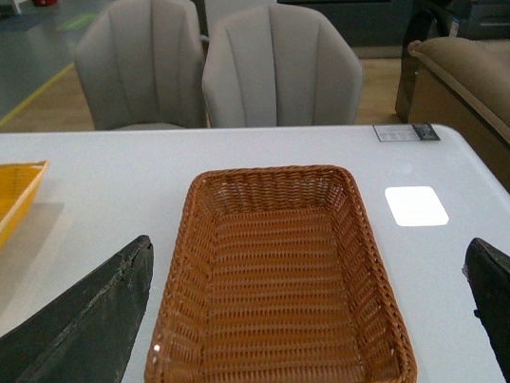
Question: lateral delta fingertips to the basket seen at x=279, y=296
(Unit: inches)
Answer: left: 0.3 in

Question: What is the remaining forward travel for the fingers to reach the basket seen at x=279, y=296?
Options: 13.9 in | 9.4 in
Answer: 9.4 in

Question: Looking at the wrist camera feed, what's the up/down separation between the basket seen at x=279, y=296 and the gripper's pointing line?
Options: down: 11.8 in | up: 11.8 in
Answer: down: 11.8 in

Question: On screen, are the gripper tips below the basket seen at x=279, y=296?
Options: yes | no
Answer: no

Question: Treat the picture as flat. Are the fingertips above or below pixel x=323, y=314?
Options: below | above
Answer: above

